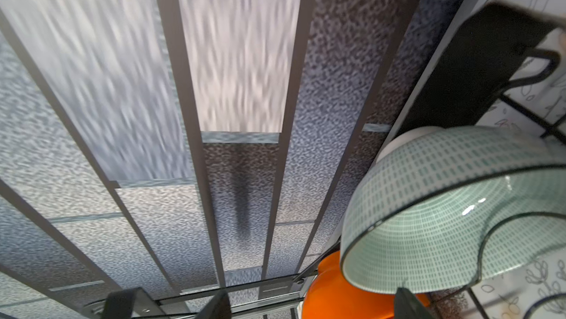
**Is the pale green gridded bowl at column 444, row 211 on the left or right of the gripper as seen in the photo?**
right

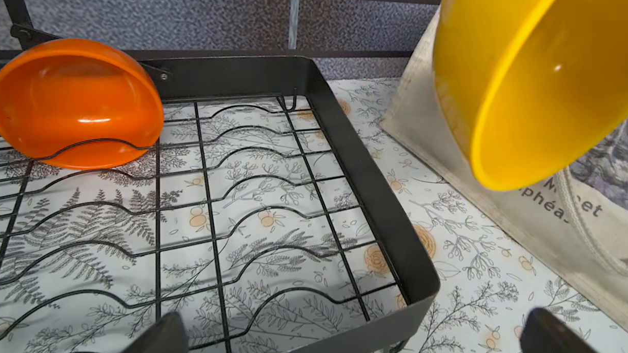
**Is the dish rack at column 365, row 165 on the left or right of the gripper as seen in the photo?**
right

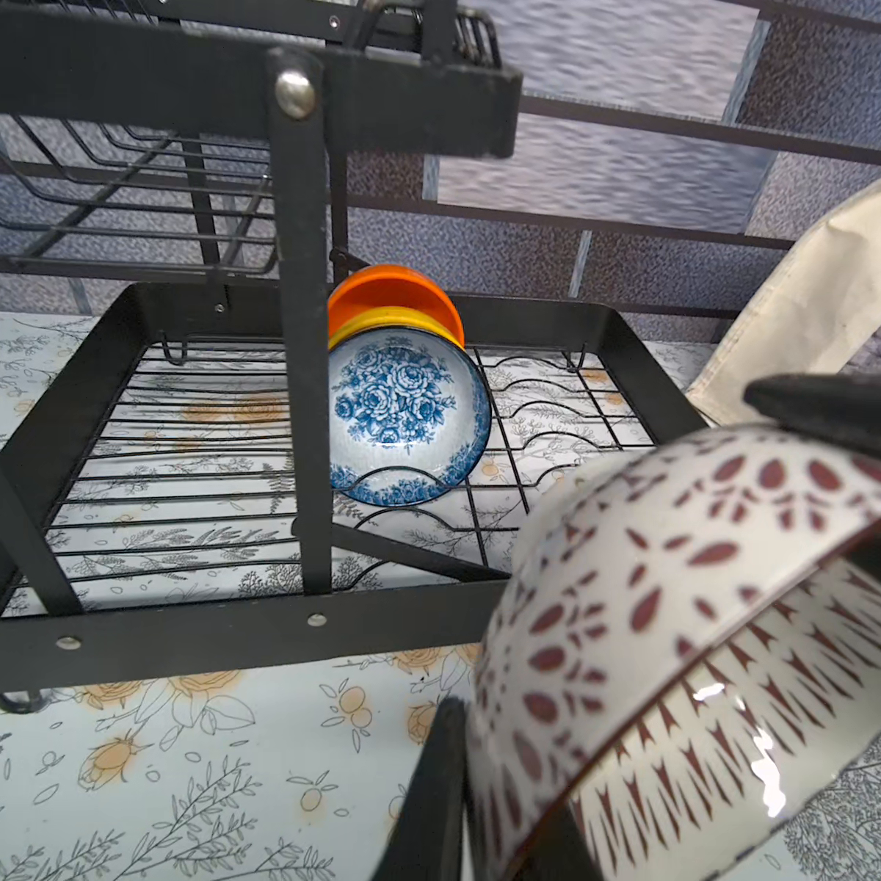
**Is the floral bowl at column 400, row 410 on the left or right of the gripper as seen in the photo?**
left

